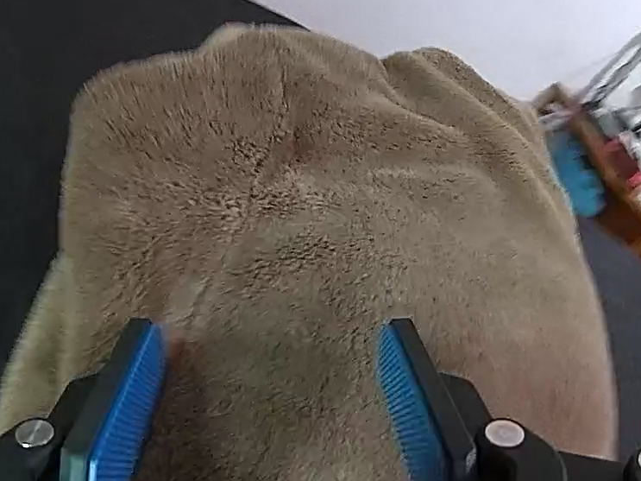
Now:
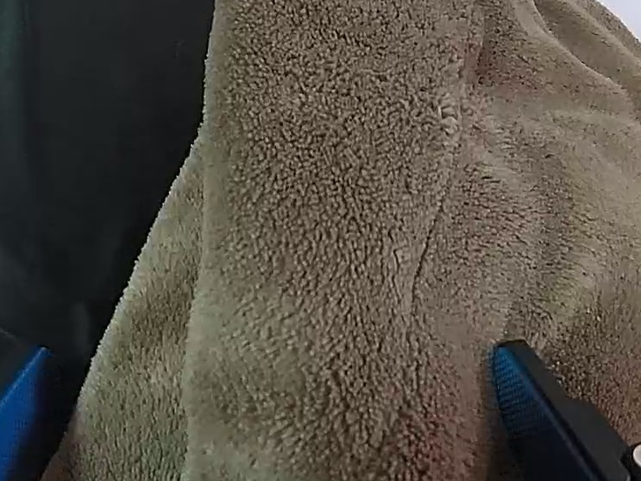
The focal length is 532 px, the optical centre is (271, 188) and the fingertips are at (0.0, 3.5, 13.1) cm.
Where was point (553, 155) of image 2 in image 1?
[363, 214]
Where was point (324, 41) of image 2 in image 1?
[135, 161]
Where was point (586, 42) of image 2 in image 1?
[431, 96]
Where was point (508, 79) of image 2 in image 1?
[326, 153]
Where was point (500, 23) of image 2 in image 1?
[316, 107]
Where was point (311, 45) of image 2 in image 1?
[125, 165]
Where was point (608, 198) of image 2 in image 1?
[415, 246]
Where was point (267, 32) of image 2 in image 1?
[95, 159]
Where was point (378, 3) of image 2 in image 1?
[185, 120]
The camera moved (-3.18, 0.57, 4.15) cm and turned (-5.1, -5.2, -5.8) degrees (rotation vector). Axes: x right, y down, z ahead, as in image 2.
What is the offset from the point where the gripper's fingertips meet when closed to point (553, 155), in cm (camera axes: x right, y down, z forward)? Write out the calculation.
Match in image 1: (363, 214)
Lens distortion: too large to triangulate
Depth by eye ≈ 11.9 cm
Right of the camera ≈ 7.0 cm
Down from the camera ≈ -0.8 cm
From the fingertips = (right, down, depth) − fingertips = (7.0, -0.8, 11.9) − (0.0, 3.5, 13.1) = (7.0, -4.3, -1.2) cm
Would closing now pinch that exact spot? no
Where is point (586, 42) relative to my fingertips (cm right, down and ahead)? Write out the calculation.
Match in image 1: (431, 96)
Lens distortion: too large to triangulate
Depth by eye ≈ 15.8 cm
Right of the camera ≈ 11.1 cm
Down from the camera ≈ -5.1 cm
From the fingertips = (right, down, depth) − fingertips = (11.1, -5.1, 15.8) − (0.0, 3.5, 13.1) = (11.1, -8.6, 2.7) cm
Would closing now pinch that exact spot? no
